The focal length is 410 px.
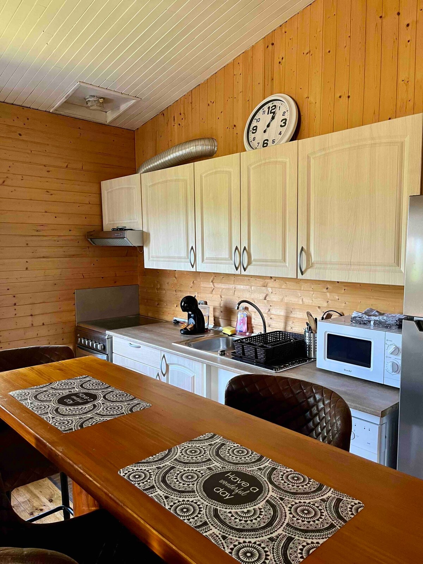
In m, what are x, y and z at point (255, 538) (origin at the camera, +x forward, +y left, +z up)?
(0.75, -0.08, -0.46)

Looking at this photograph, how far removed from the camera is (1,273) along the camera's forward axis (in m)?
3.19

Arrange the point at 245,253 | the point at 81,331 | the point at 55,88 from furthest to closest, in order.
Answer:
the point at 81,331 > the point at 55,88 > the point at 245,253

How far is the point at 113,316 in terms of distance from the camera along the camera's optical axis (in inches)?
153

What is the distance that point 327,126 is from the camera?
2.41m

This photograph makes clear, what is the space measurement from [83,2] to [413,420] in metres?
2.56

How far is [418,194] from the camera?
5.78 feet

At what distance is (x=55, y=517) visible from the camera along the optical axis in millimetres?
2285

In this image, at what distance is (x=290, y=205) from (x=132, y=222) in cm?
160

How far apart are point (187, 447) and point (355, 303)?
63.1 inches

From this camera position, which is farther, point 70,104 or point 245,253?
point 70,104

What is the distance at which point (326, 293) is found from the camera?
2535 mm

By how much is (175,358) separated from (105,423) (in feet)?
4.71

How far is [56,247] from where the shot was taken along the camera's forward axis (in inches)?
137

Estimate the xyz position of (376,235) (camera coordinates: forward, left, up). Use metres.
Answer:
(1.90, -0.76, 0.21)

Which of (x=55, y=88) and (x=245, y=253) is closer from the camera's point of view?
(x=245, y=253)

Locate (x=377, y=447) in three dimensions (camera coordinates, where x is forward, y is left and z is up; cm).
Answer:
(168, -67, -67)

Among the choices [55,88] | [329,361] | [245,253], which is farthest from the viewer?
[55,88]

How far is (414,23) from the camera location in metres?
2.01

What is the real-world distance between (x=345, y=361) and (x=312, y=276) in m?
0.46

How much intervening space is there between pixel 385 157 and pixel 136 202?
2.06 m

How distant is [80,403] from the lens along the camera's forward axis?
56.6 inches
